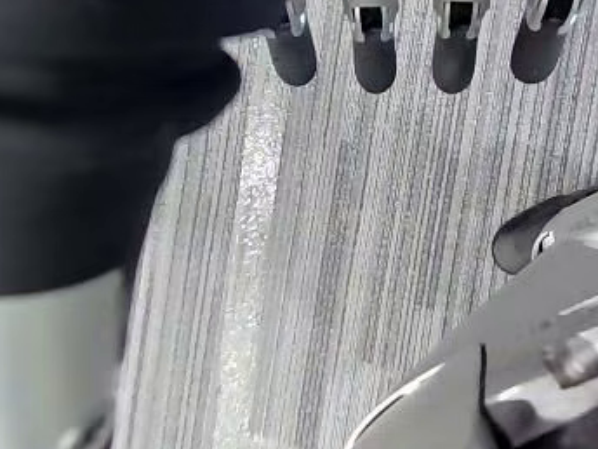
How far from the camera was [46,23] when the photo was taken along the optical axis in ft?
0.168

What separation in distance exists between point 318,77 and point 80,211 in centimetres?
56.4

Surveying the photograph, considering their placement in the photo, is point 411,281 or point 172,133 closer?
point 172,133

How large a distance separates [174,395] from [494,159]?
50.8 cm

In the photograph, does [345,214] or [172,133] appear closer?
[172,133]

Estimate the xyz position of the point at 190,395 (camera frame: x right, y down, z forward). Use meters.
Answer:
(-0.136, 0.218, 0.726)

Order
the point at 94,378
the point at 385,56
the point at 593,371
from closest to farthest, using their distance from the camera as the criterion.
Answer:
the point at 94,378 → the point at 593,371 → the point at 385,56

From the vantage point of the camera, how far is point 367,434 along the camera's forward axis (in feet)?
0.512

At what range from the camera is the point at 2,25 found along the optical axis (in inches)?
1.98

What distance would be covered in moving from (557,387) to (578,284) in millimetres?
63

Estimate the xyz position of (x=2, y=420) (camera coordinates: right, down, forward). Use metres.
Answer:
(-0.036, 0.024, 0.073)

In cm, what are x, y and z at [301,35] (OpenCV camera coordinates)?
(0.1, -5.8, 15.7)

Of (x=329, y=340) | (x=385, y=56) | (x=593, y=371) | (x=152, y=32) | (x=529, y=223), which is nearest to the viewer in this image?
(x=152, y=32)

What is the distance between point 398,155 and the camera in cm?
57.1

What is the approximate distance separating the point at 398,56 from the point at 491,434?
1.642ft

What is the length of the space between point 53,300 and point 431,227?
528 mm

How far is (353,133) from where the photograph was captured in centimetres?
59.0

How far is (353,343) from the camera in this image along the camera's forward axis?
24.47 inches

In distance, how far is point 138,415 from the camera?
2.507 ft

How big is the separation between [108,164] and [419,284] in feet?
1.789

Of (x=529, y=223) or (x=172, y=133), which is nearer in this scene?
(x=172, y=133)

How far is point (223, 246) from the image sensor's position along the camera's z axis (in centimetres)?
68.1

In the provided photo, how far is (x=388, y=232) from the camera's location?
0.588 metres
